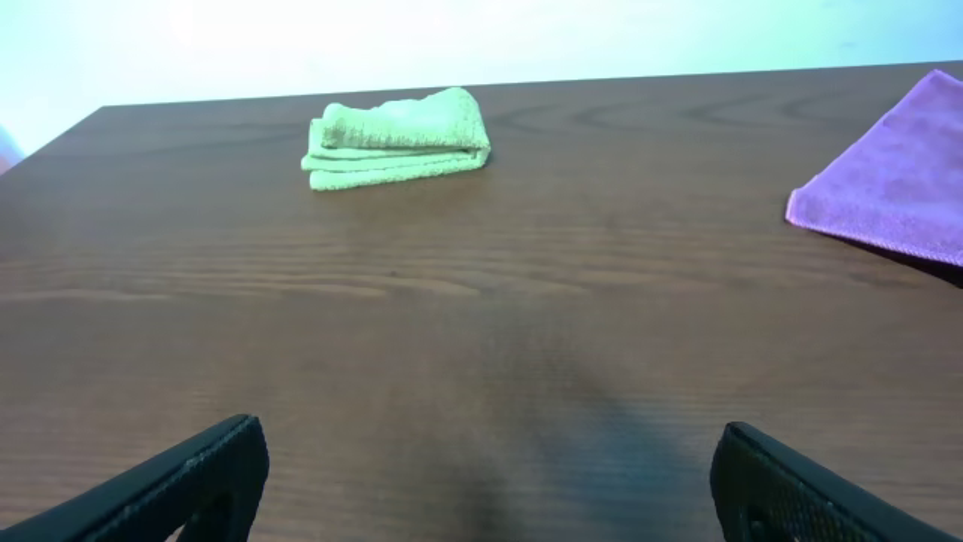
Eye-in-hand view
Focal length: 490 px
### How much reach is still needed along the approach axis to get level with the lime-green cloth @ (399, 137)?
Around 35.5 centimetres to go.

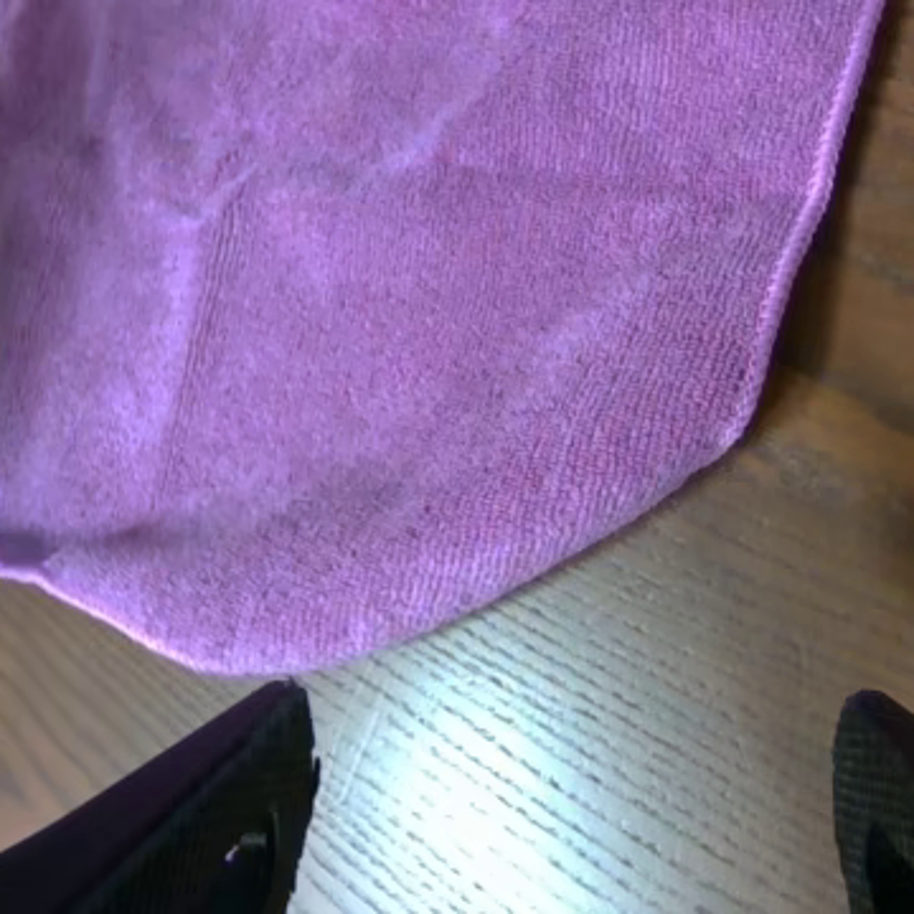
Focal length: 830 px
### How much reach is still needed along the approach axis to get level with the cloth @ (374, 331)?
Around 13.7 centimetres to go.

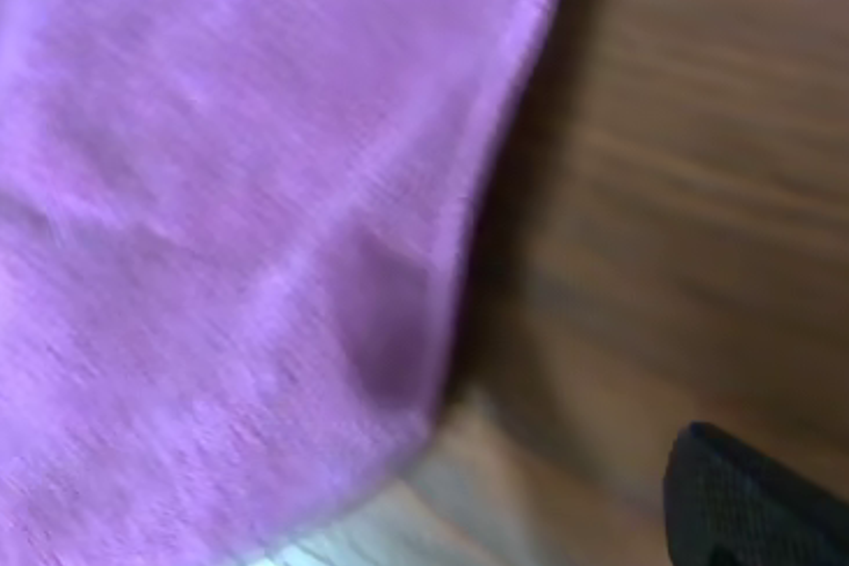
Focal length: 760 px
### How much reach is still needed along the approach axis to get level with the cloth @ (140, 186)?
Around 11.1 centimetres to go.

